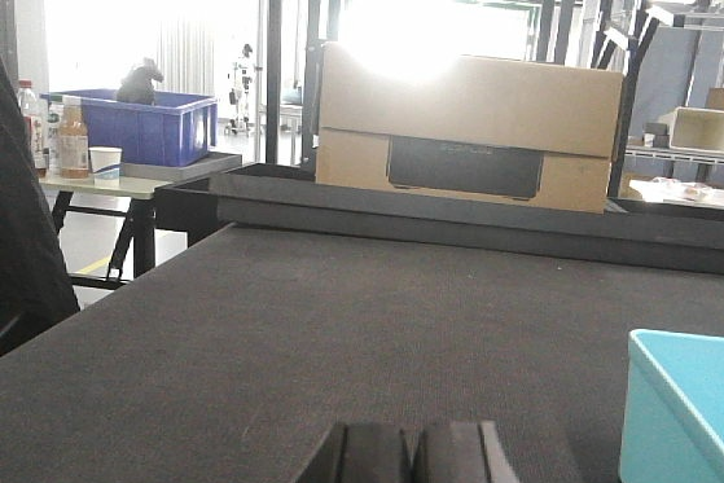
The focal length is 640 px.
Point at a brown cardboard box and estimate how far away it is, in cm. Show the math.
Position in the image: (516, 110)
Endpoints: (320, 111), (612, 142)
Size in pixels = √((612 - 320)² + (142 - 111)²) = 294 px
Actual size ≈ 49.2 cm
Depth = focal length · actual size / size in pixels = 640 · 49.2 / 294 = 107.1 cm
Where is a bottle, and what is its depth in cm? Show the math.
Position in the image: (73, 135)
Endpoints: (71, 96), (74, 177)
Size in pixels = √((74 - 71)² + (177 - 96)²) = 81 px
Actual size ≈ 20.7 cm
Depth = focal length · actual size / size in pixels = 640 · 20.7 / 81 = 163.6 cm
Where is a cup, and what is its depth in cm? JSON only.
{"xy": [105, 158], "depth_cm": 168.7}
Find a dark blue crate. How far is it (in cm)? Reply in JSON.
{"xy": [134, 126], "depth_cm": 174.9}
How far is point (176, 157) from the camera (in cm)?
179.8
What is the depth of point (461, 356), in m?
0.608
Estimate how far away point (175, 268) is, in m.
0.801
